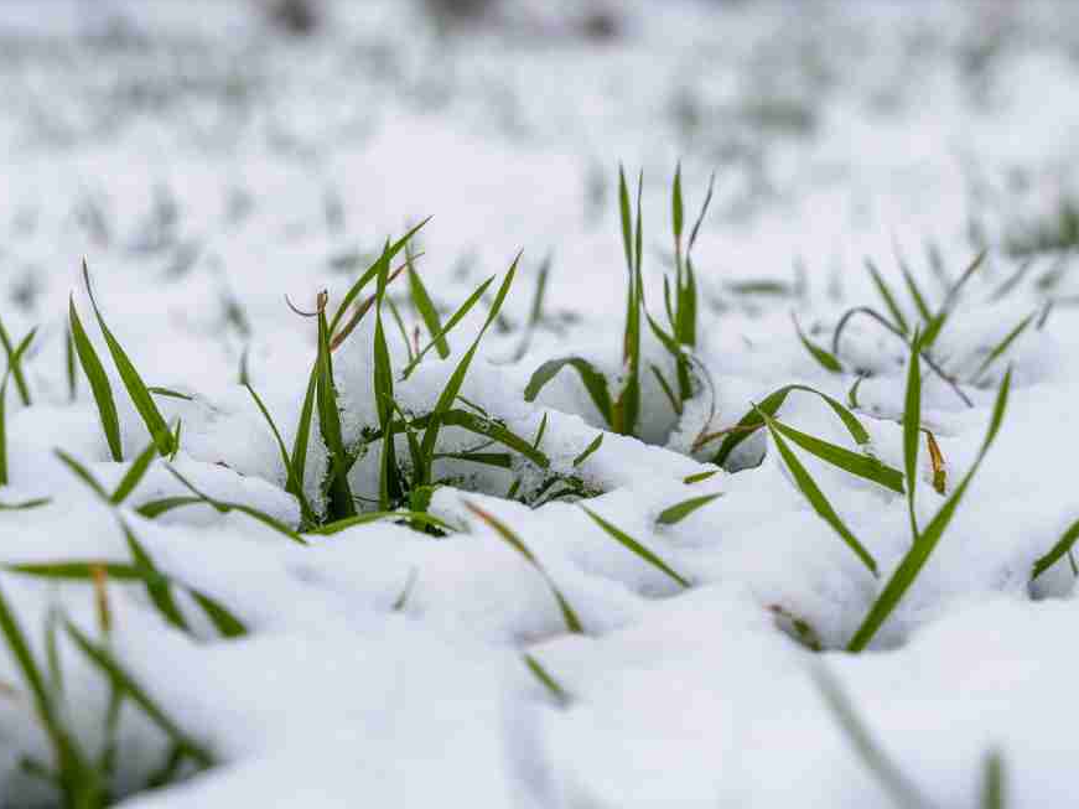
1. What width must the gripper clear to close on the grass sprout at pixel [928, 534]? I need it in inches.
approx. 0.2 inches
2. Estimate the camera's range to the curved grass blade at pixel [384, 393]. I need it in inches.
approx. 18.4 inches
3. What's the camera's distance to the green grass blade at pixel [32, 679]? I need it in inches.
approx. 12.7 inches
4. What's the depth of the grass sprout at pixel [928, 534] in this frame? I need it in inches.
approx. 15.4 inches
